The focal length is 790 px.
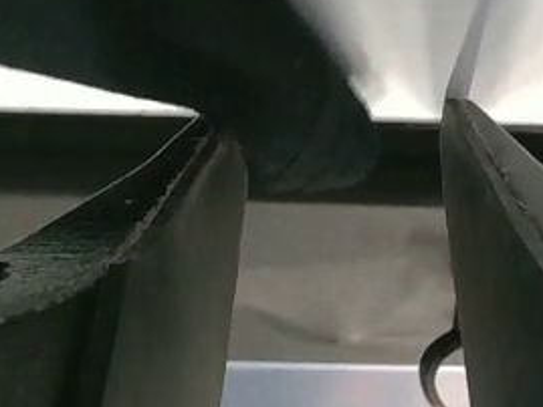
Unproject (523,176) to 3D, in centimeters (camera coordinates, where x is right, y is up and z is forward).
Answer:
(3.6, 0.4, 10.9)

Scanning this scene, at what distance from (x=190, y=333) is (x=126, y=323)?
0.100 feet

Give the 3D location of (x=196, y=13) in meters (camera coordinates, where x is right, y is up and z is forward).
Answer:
(-0.012, 0.031, 0.129)

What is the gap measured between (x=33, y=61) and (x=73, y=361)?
89 millimetres

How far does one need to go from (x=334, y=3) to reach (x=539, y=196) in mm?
49

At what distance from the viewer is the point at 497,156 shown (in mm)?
117

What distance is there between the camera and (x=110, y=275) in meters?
0.079

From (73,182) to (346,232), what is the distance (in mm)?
58

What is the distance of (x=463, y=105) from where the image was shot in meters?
0.145

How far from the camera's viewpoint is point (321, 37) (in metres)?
0.137

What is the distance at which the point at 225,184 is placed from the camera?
134 mm

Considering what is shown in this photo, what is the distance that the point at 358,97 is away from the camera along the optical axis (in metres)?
0.154

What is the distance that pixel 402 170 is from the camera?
0.163 meters

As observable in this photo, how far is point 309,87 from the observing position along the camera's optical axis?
146 mm

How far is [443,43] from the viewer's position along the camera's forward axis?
0.135m

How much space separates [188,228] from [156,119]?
0.209ft

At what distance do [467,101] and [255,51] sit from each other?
42mm

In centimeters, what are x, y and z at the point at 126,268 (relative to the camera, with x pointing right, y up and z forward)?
(-1.4, -0.6, 8.1)
